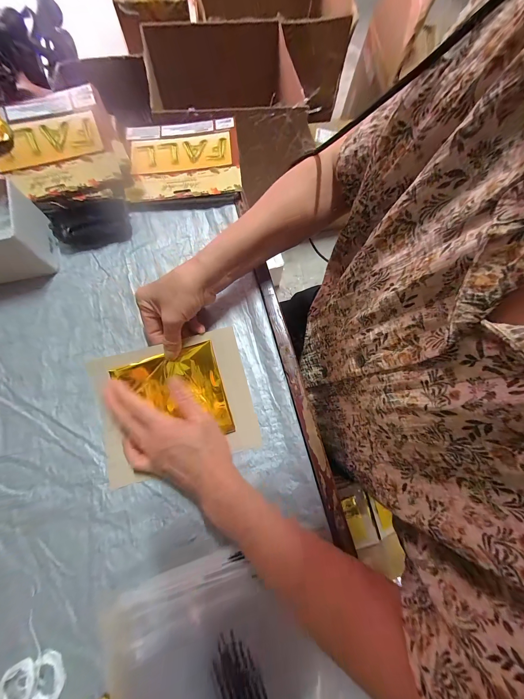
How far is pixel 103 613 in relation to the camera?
0.272 metres

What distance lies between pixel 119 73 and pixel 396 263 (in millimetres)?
1301

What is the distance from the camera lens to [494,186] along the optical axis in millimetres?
156

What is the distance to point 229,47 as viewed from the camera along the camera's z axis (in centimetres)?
92.7

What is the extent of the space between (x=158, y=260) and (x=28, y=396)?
0.849ft

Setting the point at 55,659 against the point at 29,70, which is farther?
the point at 29,70

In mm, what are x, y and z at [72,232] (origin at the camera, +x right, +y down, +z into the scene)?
(-294, -182, 383)

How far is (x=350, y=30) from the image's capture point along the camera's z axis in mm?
928

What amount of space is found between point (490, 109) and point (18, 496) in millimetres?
565

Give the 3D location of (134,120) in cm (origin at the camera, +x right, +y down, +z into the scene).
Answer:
(-54.8, -98.0, 105.7)

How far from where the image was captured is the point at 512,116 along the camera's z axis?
151 millimetres

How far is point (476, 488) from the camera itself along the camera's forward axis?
17.7 cm

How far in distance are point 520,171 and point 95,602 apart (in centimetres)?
53.0

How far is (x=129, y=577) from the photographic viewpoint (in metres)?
0.282

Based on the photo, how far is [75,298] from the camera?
365 mm

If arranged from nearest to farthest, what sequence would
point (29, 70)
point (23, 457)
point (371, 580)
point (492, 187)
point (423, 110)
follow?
point (492, 187)
point (423, 110)
point (371, 580)
point (23, 457)
point (29, 70)

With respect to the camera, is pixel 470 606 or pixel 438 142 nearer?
pixel 470 606

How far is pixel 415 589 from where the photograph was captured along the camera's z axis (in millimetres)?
221

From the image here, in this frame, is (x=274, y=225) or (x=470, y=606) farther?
(x=274, y=225)

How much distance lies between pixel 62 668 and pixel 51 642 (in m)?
0.028

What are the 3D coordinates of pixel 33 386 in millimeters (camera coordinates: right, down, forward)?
(-308, 50, 333)

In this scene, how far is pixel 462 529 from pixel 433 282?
0.180m

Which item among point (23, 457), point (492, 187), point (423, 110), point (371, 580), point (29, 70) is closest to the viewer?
point (492, 187)
